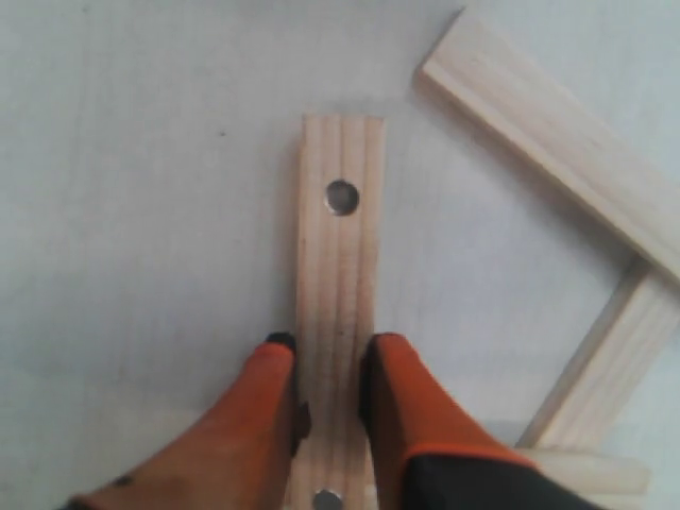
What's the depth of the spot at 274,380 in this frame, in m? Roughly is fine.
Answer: 0.09 m
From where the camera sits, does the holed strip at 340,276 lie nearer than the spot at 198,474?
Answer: No
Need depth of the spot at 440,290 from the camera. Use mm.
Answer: 141 mm
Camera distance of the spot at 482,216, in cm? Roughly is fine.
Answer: 14 cm
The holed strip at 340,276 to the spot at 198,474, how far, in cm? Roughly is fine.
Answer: 5 cm
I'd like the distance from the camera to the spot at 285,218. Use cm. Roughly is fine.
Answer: 13 cm
